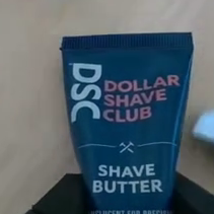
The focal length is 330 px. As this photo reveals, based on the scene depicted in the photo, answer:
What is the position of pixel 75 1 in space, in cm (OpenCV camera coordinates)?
(-1.4, -4.6, 14.6)

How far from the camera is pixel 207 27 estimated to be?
154mm

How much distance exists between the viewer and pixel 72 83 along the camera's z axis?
100 mm

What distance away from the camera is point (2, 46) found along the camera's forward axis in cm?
13.4

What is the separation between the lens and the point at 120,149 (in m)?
0.092

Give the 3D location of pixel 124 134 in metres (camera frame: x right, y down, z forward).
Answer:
(0.005, 0.008, 0.094)

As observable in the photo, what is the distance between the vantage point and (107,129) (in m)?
0.094

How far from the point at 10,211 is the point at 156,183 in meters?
0.060

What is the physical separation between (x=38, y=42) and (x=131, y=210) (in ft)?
0.270

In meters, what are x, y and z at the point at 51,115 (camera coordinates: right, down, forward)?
(-0.022, 0.004, 0.130)

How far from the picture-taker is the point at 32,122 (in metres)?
0.129

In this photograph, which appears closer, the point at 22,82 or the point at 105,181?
the point at 105,181

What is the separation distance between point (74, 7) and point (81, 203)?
0.092 m

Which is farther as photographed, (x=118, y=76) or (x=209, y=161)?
(x=209, y=161)

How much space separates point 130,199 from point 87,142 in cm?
2.0

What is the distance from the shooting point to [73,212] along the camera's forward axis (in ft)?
0.241

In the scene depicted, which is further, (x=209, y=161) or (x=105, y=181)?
(x=209, y=161)

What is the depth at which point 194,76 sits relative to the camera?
5.77 inches

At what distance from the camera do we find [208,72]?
148mm

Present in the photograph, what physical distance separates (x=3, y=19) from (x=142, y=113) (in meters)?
0.078

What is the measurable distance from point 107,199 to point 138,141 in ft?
0.059
